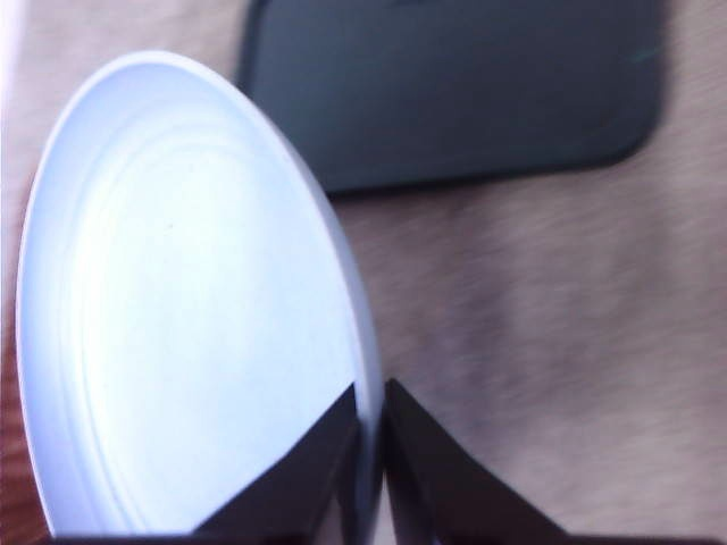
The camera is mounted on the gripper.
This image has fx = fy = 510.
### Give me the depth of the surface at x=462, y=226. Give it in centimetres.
23.0 centimeters

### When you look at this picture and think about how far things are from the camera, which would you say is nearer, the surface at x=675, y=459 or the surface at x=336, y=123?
The surface at x=675, y=459

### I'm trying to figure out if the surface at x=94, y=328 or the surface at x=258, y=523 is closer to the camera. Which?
The surface at x=258, y=523

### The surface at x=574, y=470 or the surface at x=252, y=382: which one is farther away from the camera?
The surface at x=574, y=470

